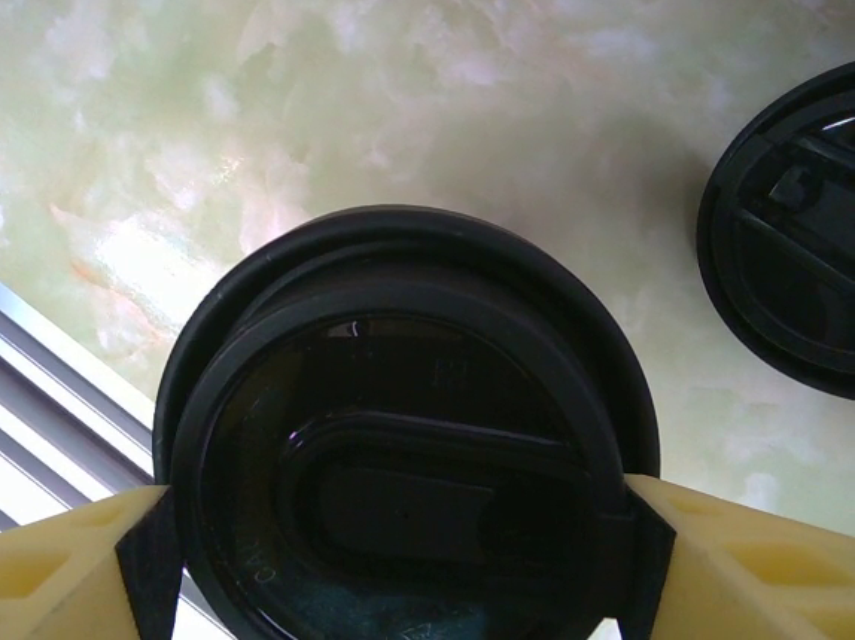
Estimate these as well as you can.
**Question:** to point at the black lid at pixel (776, 212) how must the gripper move in left right and up down
[centimetres]
**Answer:** Right by 10.3 cm, then up by 2.6 cm

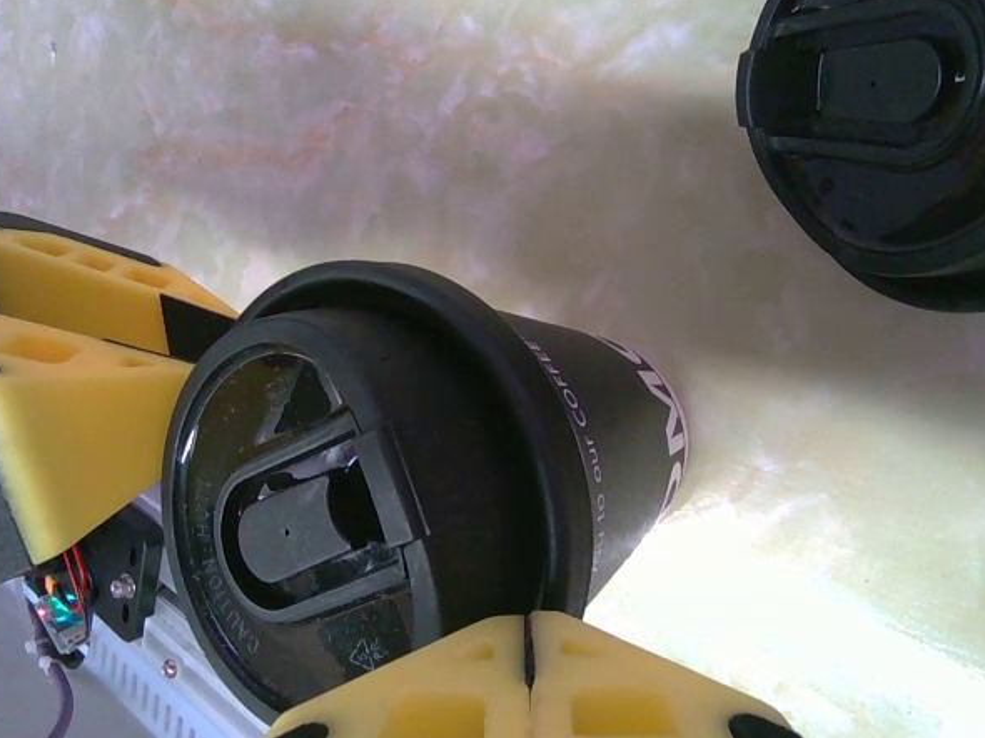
**Question:** to point at the black lid at pixel (890, 106) how must the gripper move in left right and up down
[centimetres]
**Answer:** Right by 6.5 cm, then up by 7.0 cm

